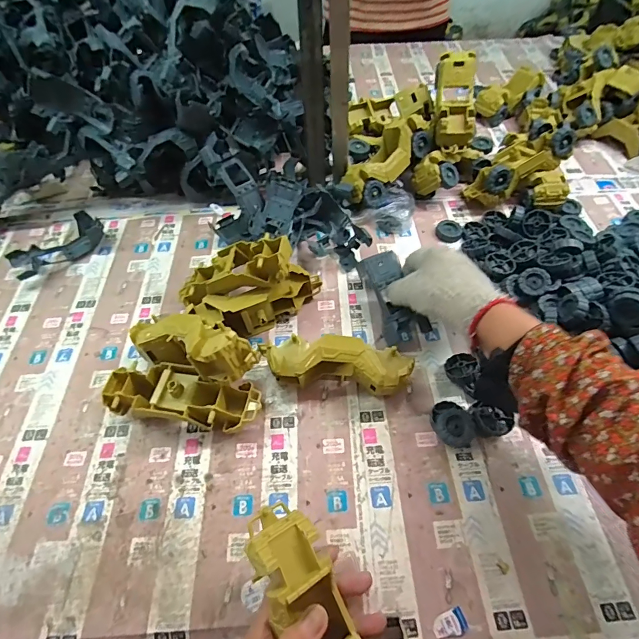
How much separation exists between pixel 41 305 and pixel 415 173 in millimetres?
599

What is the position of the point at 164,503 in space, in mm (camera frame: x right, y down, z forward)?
(-160, 189, 408)

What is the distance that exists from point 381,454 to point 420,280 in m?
0.191

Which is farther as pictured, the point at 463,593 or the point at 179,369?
the point at 179,369

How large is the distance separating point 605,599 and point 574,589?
2.6 cm

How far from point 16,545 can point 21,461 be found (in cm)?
8.8

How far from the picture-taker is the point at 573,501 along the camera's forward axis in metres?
0.401

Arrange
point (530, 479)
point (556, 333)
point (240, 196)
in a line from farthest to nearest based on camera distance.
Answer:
point (240, 196) > point (530, 479) > point (556, 333)

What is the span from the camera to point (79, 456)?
1.454 ft

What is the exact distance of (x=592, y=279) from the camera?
0.496 m

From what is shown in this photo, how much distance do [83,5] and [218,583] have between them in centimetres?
78.5

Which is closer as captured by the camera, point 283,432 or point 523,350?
point 523,350

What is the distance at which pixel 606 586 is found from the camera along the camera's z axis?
359mm

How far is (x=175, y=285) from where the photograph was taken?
58.1cm

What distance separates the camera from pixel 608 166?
2.294ft

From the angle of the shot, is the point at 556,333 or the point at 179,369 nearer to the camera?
the point at 556,333

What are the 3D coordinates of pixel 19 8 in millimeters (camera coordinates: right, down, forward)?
(-439, -455, 579)

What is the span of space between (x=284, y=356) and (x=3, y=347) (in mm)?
401

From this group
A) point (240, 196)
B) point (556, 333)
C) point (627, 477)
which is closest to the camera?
point (627, 477)

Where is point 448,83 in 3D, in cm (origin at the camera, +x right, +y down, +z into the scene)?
(19.9, -36.6, 61.4)

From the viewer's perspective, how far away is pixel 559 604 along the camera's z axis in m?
0.351

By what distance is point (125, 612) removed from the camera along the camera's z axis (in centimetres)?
35.8

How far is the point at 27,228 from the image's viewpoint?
0.674 m
